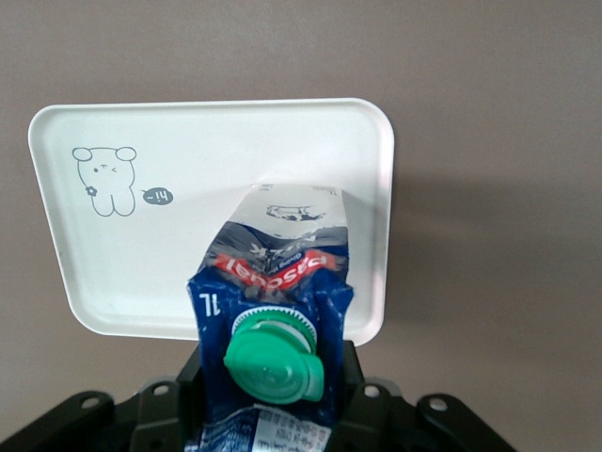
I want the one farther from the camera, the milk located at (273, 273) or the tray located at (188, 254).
The tray
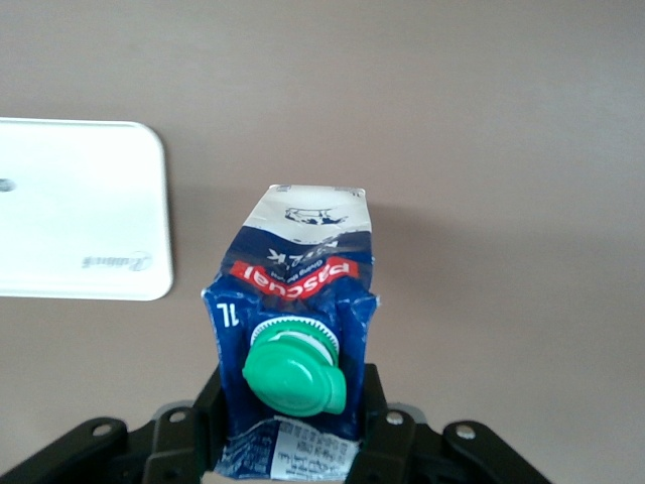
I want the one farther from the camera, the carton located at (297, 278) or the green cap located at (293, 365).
The carton
